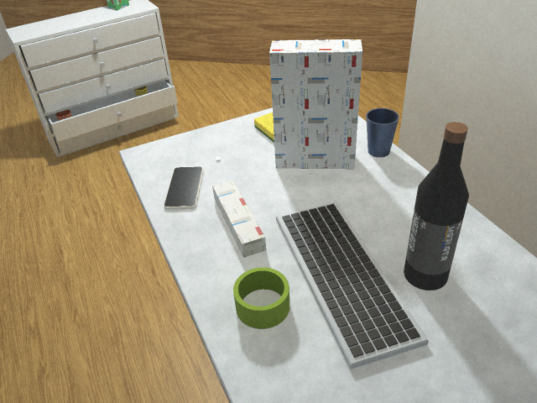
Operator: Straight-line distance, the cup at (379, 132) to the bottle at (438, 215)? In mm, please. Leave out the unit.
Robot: 402
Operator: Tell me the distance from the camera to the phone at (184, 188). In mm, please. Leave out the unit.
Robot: 1120
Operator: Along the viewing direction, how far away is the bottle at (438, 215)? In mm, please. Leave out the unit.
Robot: 772
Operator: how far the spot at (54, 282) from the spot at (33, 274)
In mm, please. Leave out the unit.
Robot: 120
